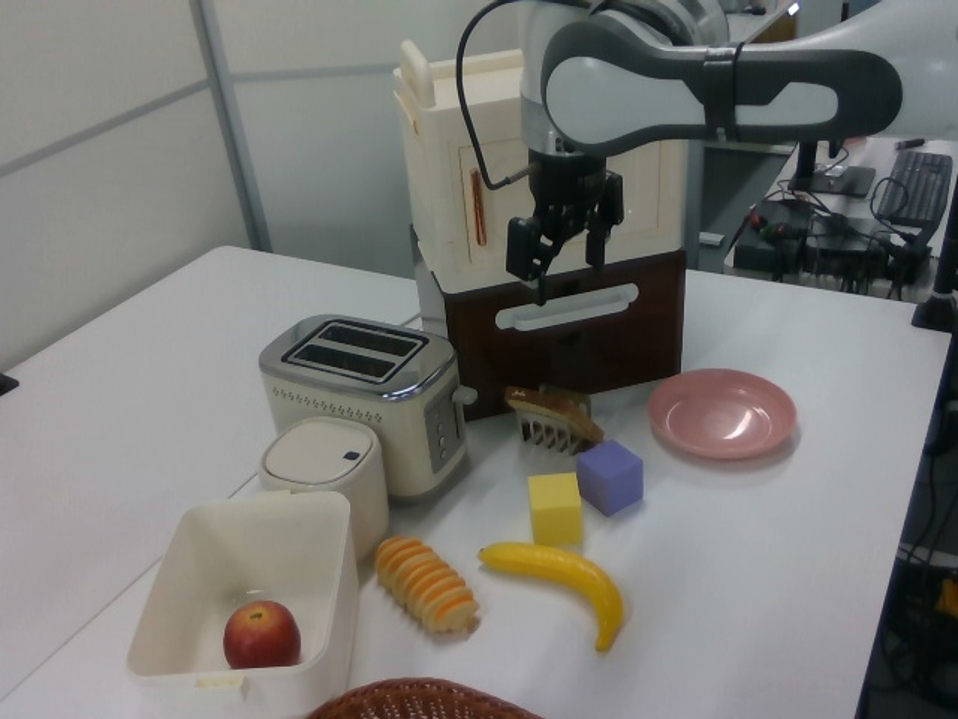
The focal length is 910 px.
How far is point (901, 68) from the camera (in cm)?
58.7
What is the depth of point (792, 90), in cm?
61.0
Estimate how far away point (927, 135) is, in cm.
62.3
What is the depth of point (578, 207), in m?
0.911
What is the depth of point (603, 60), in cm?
66.0
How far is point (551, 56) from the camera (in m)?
0.693
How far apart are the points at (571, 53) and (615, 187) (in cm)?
28.1
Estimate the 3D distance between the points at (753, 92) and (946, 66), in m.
0.118
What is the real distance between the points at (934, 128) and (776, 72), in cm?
11.3
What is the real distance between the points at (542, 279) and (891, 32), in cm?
41.1
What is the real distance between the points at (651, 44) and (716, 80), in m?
0.063
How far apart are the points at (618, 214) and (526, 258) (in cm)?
14.0
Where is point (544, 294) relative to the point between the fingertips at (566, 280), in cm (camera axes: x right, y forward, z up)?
-2.7, -3.8, -1.7
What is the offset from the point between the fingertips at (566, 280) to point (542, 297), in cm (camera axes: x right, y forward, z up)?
-2.8, -3.8, -2.0
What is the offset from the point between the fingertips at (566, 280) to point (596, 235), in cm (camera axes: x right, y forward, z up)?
3.2, -0.3, 4.8
